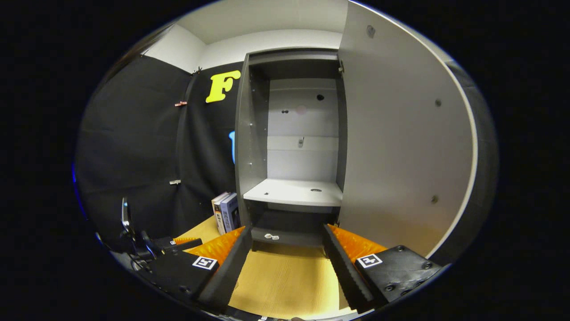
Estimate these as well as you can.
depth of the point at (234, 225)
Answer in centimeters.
58.8
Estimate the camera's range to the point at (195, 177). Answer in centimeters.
86.0
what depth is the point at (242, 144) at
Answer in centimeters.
44.1
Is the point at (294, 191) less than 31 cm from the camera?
nope
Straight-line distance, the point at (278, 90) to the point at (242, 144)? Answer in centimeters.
38.9
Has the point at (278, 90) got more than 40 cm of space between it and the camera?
yep
